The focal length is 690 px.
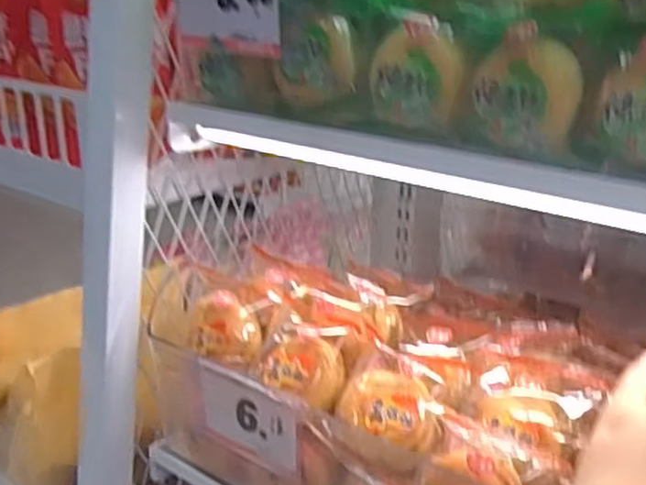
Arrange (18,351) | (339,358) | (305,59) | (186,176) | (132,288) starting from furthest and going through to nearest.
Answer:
(18,351)
(186,176)
(132,288)
(339,358)
(305,59)

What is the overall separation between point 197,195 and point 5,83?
16.4 cm

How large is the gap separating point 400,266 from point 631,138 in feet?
1.503

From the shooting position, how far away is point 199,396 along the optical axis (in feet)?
1.512

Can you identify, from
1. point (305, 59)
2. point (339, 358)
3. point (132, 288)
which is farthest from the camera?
point (132, 288)

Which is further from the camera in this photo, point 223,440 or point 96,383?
point 96,383

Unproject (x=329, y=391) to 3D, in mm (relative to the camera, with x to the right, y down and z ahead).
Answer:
(4, 92, 423)

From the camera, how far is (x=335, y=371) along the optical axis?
1.398ft

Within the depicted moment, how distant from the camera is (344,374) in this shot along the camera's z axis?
427 millimetres

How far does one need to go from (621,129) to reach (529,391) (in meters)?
0.159

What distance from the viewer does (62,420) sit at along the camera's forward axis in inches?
20.73

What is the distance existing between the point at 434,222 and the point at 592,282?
205 mm

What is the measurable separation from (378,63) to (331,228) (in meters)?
0.615

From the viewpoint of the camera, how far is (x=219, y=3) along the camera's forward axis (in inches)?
16.11

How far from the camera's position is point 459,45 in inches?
13.43

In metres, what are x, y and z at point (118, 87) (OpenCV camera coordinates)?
(-0.133, -0.101, 0.461)

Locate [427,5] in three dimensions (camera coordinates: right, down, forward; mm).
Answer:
(54, -121, 358)

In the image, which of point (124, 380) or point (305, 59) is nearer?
point (305, 59)

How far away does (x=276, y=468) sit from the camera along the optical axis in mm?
434

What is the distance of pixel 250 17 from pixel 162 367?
24.3 centimetres

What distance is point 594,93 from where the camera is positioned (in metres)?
0.318

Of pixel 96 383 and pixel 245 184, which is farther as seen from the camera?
pixel 245 184

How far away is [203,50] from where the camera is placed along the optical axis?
43.0 cm
